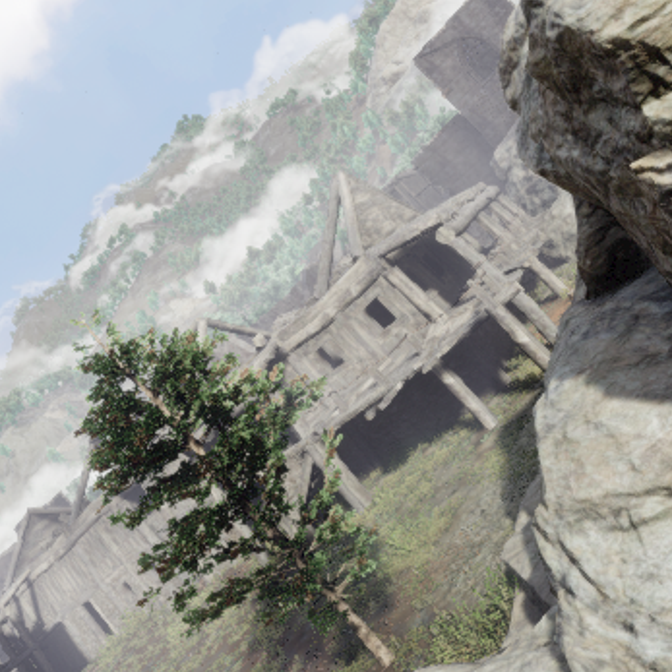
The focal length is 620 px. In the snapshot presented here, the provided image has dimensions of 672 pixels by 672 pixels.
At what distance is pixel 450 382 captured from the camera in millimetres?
17391

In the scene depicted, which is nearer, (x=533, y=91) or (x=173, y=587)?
(x=533, y=91)

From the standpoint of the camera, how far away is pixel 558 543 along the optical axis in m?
6.23

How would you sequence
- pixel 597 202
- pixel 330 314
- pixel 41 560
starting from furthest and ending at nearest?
pixel 41 560, pixel 330 314, pixel 597 202

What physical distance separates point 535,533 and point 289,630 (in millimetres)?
11438

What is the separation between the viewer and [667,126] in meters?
4.21

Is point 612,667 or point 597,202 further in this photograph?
point 597,202

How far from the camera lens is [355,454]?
21618 mm

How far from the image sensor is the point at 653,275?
23.1 ft

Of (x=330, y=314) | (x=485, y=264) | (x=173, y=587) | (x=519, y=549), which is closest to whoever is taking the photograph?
(x=519, y=549)

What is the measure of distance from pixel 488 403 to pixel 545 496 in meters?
13.0

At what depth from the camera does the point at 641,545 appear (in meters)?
5.62

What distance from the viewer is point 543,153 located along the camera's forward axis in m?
6.44

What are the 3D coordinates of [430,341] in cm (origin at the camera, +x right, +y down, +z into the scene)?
(244, 13, 1776)

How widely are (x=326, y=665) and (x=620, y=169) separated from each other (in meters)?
11.6

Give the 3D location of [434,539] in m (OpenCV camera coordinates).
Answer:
(1.99, 4.37, 14.06)

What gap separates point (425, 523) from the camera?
14466 mm

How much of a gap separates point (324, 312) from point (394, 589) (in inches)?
372

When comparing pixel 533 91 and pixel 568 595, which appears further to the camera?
pixel 533 91

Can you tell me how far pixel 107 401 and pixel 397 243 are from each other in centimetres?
1096

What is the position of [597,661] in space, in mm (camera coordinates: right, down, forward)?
(2073, 2663, 5614)

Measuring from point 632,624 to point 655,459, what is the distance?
132cm

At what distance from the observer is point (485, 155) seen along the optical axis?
43740mm
